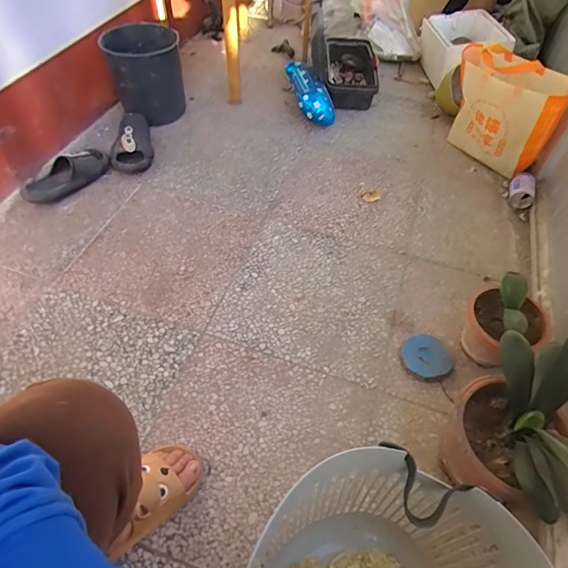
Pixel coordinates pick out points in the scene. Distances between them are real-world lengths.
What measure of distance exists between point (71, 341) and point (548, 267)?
1.170 m

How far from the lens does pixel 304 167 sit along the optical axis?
4.462ft

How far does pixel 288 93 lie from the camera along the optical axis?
5.405ft

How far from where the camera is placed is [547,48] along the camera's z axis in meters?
1.674

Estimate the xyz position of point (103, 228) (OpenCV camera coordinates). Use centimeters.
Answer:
(-49.4, -15.1, 112.3)

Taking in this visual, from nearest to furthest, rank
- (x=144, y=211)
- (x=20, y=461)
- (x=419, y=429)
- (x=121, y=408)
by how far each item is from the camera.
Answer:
1. (x=20, y=461)
2. (x=121, y=408)
3. (x=419, y=429)
4. (x=144, y=211)

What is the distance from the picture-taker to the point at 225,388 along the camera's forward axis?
86.4 cm

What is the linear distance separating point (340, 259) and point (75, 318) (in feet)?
2.200

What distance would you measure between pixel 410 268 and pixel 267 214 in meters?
0.437

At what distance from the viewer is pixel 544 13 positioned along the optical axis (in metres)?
1.622

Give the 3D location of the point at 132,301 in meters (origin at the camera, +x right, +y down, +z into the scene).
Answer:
(-0.365, 0.042, 0.989)

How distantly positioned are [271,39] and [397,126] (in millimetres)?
997

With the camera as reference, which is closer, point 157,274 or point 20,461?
point 20,461

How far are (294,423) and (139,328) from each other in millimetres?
415

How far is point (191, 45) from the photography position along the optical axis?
1.924 meters

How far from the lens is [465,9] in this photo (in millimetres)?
1833

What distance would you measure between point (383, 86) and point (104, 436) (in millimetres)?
1808

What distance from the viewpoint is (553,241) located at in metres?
1.077

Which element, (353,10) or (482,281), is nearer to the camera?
(482,281)

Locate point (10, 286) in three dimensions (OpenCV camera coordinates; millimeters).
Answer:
(-662, 5, 991)

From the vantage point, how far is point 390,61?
73.08 inches

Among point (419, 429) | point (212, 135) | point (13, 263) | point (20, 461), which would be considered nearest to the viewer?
point (20, 461)

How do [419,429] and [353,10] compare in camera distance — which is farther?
[353,10]
